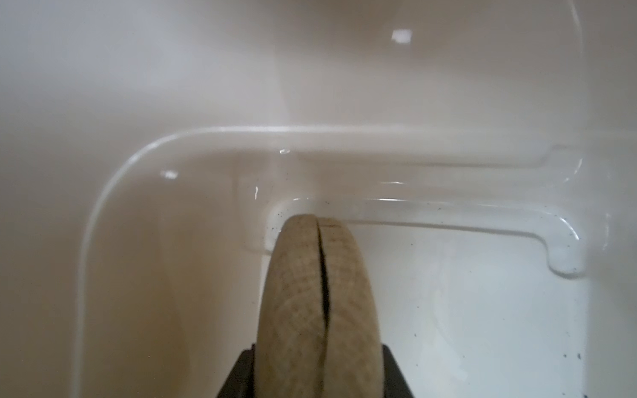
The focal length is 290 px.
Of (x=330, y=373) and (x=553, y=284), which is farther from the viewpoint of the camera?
(x=553, y=284)

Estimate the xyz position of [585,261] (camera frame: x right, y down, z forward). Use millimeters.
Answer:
(146, 32, 168)

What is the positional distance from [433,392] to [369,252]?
0.09 meters

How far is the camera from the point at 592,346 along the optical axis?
0.554 feet

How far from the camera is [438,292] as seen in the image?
6.80 inches

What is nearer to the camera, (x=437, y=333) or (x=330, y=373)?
(x=330, y=373)

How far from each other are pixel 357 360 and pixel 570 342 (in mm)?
169

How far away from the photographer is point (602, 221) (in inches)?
6.61

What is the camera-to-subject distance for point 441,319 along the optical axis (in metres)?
0.17

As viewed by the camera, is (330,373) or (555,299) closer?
(330,373)

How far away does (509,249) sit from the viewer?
0.17 metres

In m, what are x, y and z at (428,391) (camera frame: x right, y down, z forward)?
(0.065, 0.107, 0.174)

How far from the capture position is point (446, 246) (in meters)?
0.17

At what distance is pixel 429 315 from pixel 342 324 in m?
0.12

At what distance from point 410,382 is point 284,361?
0.14m

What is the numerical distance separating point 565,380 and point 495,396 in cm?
3.7

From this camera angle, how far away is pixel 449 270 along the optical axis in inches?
6.76

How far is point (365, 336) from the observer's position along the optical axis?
0.07 metres

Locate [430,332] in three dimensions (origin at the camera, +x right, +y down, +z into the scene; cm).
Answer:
(6.5, 7.4, 17.4)

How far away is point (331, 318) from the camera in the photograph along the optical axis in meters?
0.07
